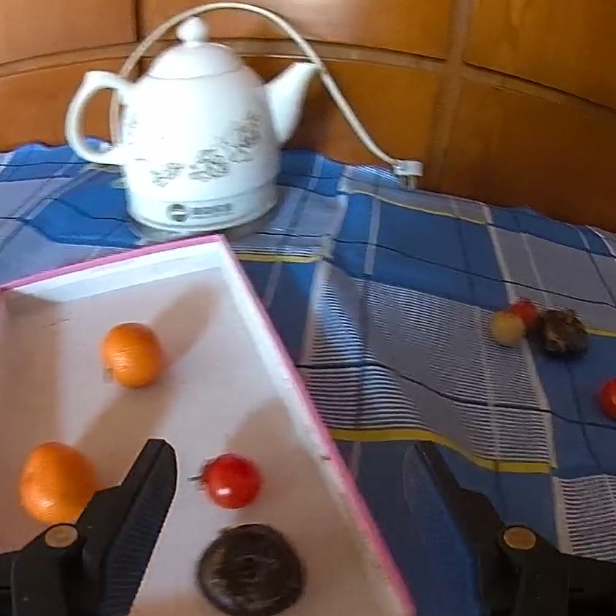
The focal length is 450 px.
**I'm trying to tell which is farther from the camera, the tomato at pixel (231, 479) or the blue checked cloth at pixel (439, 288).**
blue checked cloth

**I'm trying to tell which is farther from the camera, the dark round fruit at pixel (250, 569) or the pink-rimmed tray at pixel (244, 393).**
pink-rimmed tray

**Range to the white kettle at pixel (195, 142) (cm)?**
33.7

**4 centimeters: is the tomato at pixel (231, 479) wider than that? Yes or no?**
no

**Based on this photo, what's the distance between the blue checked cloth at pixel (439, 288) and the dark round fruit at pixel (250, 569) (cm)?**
27.6

